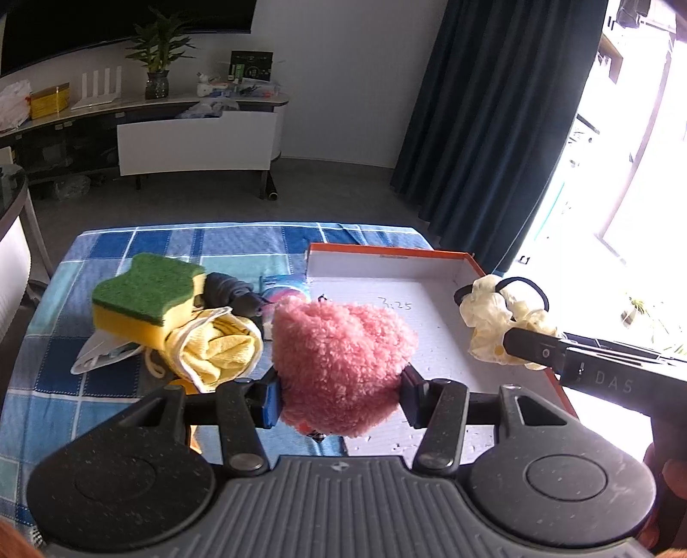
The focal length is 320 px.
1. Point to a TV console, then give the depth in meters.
(193, 137), 0.936 m
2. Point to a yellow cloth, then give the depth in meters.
(219, 348), 0.240 m
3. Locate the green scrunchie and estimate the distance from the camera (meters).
not visible
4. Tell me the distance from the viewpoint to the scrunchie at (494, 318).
roughly 0.186 m
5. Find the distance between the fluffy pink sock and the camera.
roughly 0.114 m
